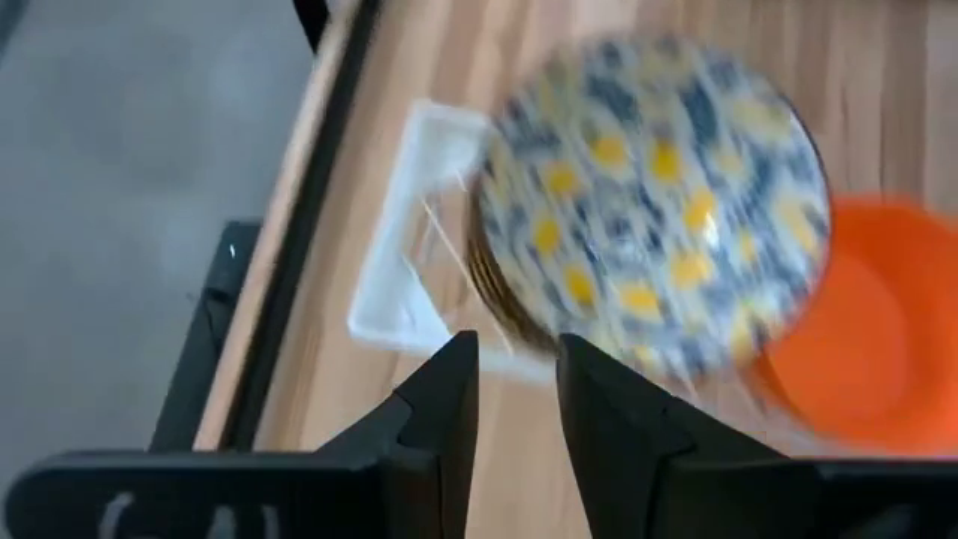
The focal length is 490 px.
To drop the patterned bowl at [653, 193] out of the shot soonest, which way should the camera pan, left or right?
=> left
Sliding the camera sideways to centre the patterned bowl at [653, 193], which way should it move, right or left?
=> right
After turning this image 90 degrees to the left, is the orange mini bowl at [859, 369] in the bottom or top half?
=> top
